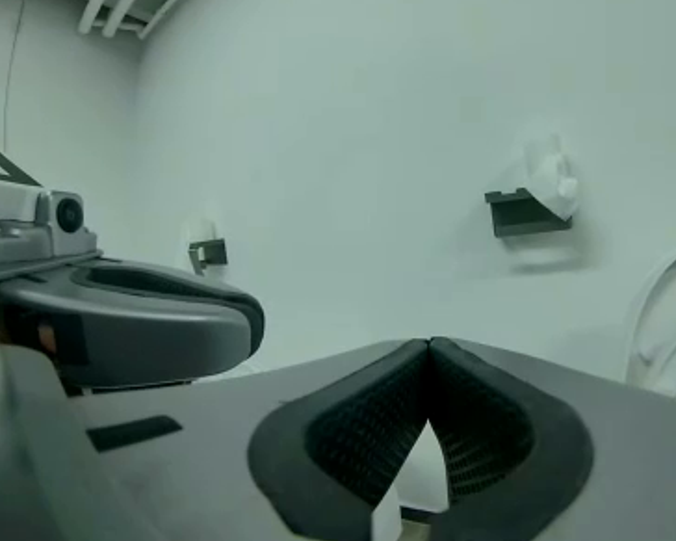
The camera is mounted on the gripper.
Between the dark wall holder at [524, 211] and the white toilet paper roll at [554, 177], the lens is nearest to the white toilet paper roll.
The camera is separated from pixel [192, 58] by 1147 mm.
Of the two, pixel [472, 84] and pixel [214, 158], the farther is pixel [214, 158].
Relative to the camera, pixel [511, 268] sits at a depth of 528 mm.
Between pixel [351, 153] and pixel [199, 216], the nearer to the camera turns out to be pixel [351, 153].
